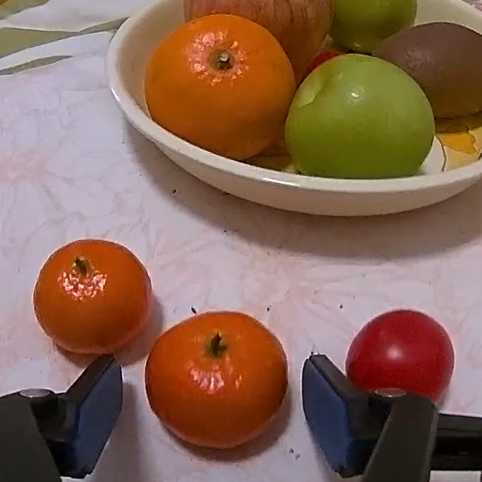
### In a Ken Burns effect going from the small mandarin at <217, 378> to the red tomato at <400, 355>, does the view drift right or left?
right

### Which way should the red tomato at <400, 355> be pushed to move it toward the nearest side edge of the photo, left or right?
right

